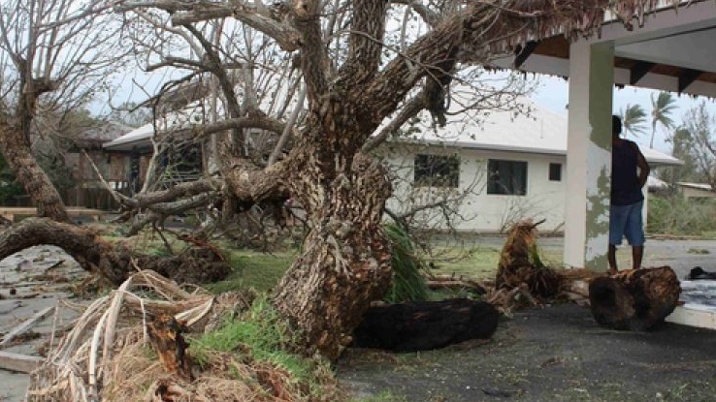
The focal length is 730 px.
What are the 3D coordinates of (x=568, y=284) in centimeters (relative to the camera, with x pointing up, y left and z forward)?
(-88, -222, 762)

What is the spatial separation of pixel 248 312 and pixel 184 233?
15.1 feet

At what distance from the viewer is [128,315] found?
4.45 m

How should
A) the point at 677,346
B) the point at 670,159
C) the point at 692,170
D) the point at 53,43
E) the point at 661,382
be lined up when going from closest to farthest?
the point at 661,382
the point at 677,346
the point at 53,43
the point at 670,159
the point at 692,170

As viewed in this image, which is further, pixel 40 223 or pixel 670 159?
pixel 670 159

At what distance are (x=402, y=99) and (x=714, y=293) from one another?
4.09 metres

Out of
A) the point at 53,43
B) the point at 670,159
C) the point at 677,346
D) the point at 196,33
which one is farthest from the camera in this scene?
the point at 670,159

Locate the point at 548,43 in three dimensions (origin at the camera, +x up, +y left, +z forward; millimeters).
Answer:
(1854, -2235, 8461)

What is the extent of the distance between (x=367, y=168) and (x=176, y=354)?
2573 mm

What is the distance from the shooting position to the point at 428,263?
10563mm

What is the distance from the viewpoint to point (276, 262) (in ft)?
33.8

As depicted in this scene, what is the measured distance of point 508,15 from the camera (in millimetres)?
7247

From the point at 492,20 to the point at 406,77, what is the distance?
1493 mm

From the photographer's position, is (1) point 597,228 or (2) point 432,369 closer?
(2) point 432,369

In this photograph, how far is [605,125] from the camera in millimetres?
7604

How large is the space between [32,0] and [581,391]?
7611 mm

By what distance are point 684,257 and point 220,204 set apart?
9.32m

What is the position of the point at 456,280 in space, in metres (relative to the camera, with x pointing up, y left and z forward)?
(-0.93, -1.15, 8.48)

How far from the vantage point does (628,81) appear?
1033 cm

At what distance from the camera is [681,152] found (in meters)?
52.5

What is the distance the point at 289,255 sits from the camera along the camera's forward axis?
11.5 m

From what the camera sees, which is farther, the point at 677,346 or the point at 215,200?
the point at 215,200

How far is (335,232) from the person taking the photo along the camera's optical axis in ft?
17.2
